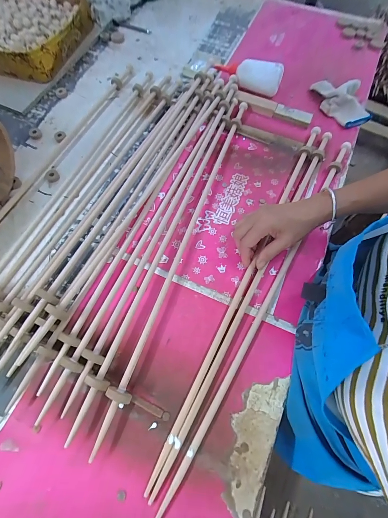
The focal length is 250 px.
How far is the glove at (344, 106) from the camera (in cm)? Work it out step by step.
Opposite edges: (310, 85), (370, 118)
Actual size ≈ 15.8 cm
Size in the image = sqrt((370 - 310)^2 + (118 - 85)^2) = 68 px
Distance = focal length * actual size / size in the image = 250 * 15.8 / 68 = 58.1 cm
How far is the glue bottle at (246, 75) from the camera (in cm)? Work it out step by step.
Opposite edges: (213, 65), (279, 86)
Actual size ≈ 16.6 cm
Size in the image = sqrt((279 - 213)^2 + (86 - 65)^2) = 69 px
Distance = focal length * actual size / size in the image = 250 * 16.6 / 69 = 60.1 cm
